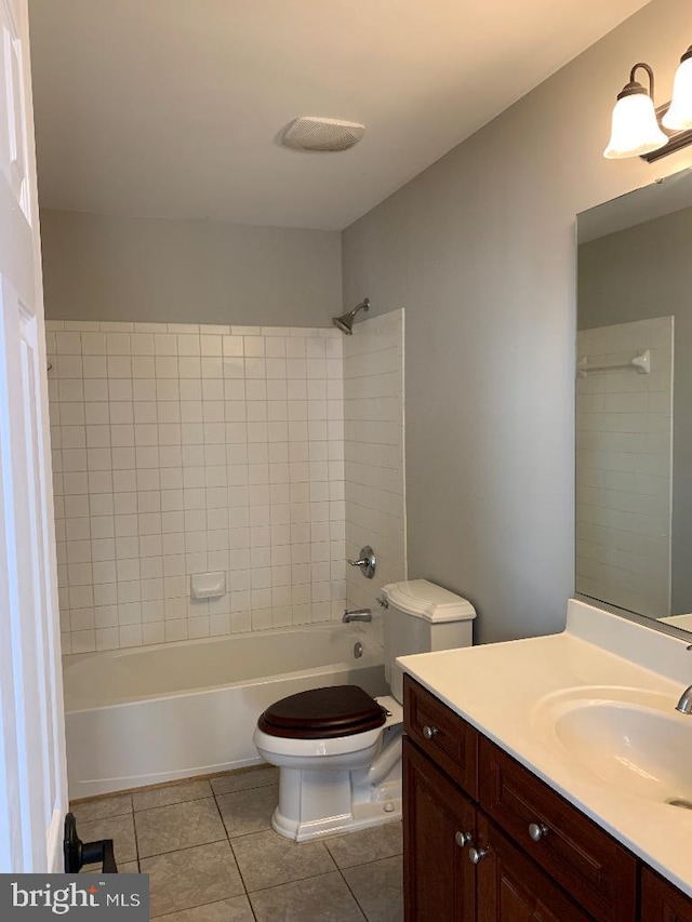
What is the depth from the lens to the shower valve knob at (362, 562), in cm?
339.3
